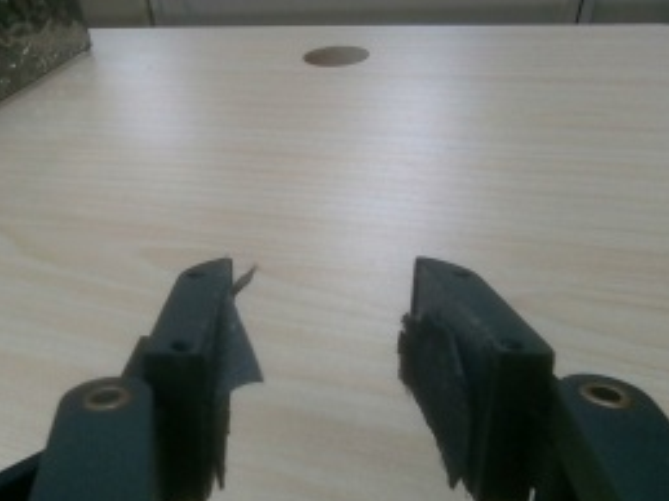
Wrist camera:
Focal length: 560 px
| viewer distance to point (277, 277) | 22.1 cm. |
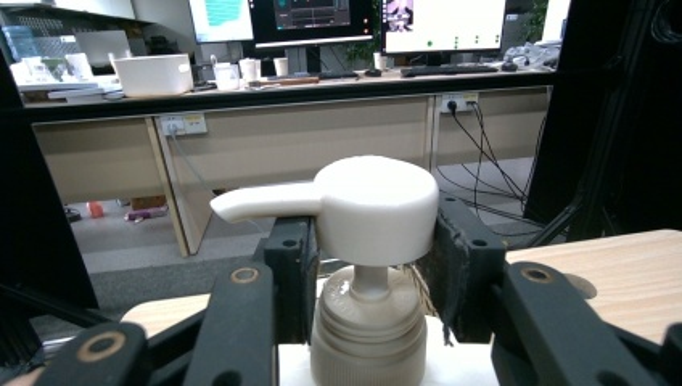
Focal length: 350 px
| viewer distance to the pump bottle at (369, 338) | 8.9 cm. |
